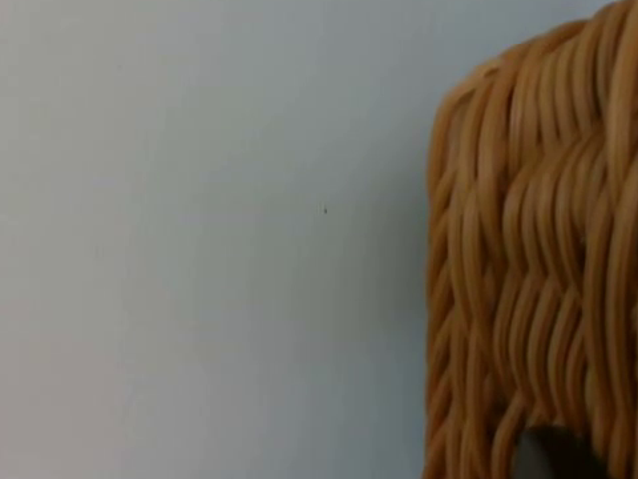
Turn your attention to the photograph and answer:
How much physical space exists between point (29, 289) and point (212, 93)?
0.069m

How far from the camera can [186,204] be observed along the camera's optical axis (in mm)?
219

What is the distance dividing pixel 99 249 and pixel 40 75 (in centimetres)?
4.5

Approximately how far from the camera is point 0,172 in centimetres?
19.2

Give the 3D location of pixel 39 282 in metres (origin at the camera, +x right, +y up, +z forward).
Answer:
(-0.069, -0.011, 0.201)

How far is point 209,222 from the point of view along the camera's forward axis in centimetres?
22.1

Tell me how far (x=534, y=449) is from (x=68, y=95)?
0.144 meters

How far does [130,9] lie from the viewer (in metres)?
0.210

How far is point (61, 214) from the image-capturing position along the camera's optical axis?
203 mm

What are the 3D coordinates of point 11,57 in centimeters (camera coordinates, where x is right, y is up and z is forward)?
(-7.2, 4.2, 19.1)

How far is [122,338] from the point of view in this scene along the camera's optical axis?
8.50 inches

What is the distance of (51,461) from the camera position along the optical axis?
208mm

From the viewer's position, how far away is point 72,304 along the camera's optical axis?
8.14 inches

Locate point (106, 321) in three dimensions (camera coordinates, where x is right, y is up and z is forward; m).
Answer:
(-0.055, -0.021, 0.213)

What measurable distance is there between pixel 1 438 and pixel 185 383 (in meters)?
0.048

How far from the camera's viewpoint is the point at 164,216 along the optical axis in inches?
8.54
